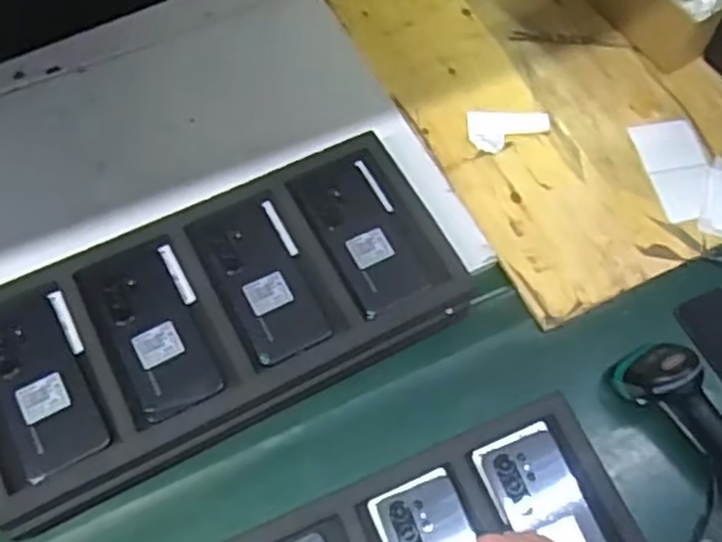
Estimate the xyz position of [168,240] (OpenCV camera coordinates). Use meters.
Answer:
(-0.201, -0.032, 0.758)

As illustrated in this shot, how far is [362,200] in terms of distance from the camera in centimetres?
78.5

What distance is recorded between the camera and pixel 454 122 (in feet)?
2.98

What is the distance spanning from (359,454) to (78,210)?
42.1cm

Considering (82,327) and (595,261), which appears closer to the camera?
(82,327)

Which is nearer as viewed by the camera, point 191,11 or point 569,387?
point 569,387

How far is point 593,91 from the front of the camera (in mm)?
950

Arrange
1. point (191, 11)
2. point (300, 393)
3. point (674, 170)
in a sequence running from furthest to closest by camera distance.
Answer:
1. point (191, 11)
2. point (674, 170)
3. point (300, 393)

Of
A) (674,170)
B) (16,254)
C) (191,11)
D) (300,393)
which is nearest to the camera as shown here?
(300,393)

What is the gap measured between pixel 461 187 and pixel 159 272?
14.30 inches

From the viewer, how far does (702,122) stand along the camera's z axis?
3.081 feet

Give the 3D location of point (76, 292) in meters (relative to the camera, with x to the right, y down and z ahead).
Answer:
(-0.285, 0.022, 0.726)

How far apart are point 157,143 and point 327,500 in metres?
0.46

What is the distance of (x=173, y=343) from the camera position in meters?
0.70

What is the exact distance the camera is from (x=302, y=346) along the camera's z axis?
708 millimetres

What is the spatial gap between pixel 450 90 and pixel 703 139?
1.072 ft

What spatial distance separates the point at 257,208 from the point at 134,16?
36.8 centimetres

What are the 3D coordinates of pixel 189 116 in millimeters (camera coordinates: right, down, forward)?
(-208, -187, 879)

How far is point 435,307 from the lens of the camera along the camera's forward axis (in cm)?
74.5

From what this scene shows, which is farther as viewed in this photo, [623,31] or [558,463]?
[623,31]

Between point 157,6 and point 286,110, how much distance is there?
0.798 ft

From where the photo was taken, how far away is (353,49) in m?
0.95

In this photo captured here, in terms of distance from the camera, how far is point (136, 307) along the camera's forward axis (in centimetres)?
72.3
